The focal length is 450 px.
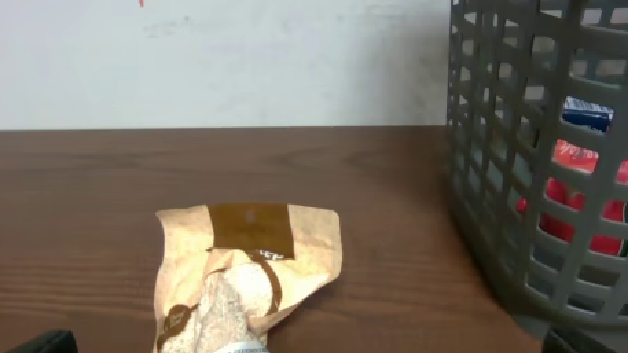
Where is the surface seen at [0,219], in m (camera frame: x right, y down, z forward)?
(-0.317, 0.043, 0.430)

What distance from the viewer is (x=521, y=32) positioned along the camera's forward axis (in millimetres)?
254

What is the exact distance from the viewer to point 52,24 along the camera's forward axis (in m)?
0.559

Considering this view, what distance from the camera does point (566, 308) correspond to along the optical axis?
27.6cm

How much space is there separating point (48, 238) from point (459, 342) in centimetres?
36.7

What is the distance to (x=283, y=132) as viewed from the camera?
0.611 metres

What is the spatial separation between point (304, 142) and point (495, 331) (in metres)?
0.342

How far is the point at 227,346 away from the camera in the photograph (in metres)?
0.240

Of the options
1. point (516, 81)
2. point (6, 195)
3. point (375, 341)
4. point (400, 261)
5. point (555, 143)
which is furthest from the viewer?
point (6, 195)

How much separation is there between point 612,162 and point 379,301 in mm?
181

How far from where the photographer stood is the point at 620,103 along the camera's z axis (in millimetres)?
201

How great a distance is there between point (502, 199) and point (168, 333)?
24.5 centimetres

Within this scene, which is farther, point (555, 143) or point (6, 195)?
point (6, 195)

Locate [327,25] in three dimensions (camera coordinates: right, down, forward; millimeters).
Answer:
(16, -186, 563)

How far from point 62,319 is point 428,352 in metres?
0.263

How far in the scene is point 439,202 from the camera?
1.505 ft

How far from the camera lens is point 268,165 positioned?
0.528m

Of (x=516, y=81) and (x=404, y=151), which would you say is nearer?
(x=516, y=81)

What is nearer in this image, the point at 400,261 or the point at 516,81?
the point at 516,81

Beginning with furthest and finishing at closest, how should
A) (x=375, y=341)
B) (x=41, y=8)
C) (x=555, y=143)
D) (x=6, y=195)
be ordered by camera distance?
1. (x=41, y=8)
2. (x=6, y=195)
3. (x=375, y=341)
4. (x=555, y=143)

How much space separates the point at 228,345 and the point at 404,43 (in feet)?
1.483

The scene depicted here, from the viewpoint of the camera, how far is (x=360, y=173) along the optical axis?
20.11 inches

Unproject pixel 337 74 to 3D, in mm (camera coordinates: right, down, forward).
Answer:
(30, -132, 594)
